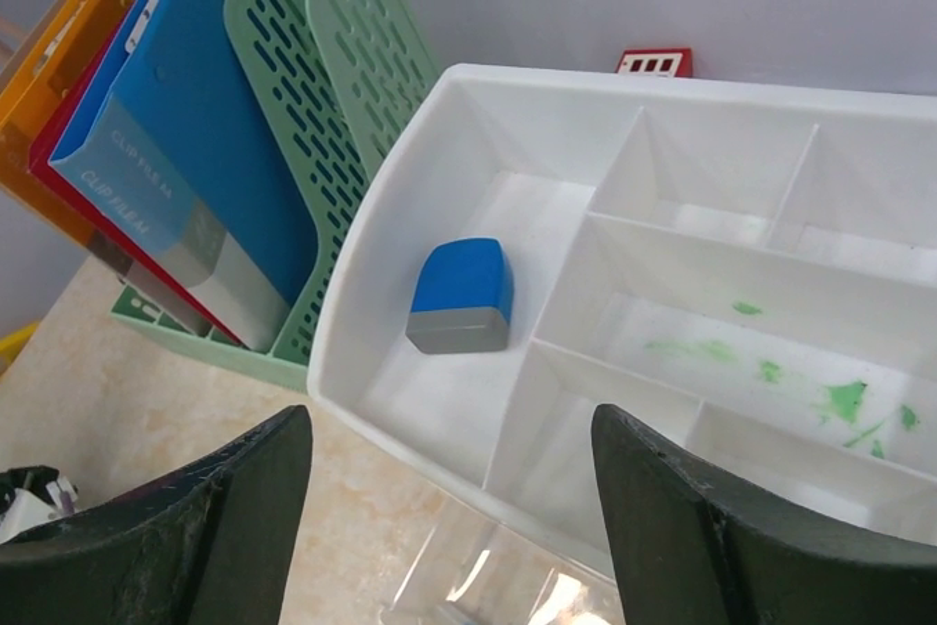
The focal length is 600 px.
Figure out the distance from the fingertips to the white organizer near (778, 242). In mm, please. Return JSON.
Answer: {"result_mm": 133}
How much approach distance remains between the fingertips and the blue-and-grey eraser in mm? Return JSON.
Answer: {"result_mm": 99}
With a tolerance of 49 mm, is the gripper pointed at the blue-and-grey eraser? Return JSON.
Answer: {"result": false}
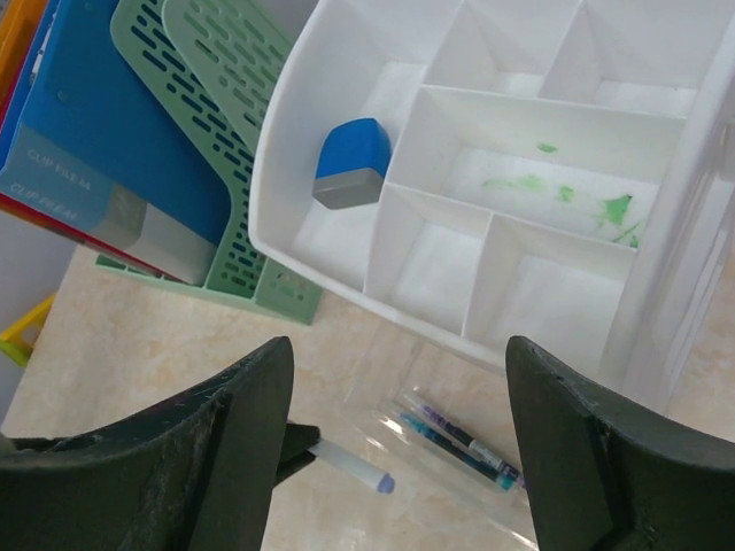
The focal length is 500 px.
Figure out the distance from the fingertips to the white organizer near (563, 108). In mm, please. Return JSON.
Answer: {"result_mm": 129}
How much approach distance remains between the fingertips and the blue-and-grey eraser in mm? Return JSON.
Answer: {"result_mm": 173}
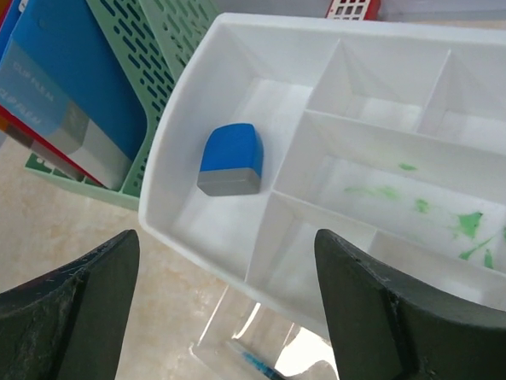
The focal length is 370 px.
Figure out the distance from the fingertips to the white organizer near (426, 124). In mm, please. Return JSON.
Answer: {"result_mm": 129}
How much approach distance remains between the fingertips and the blue-and-grey eraser in mm? Return JSON.
Answer: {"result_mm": 106}
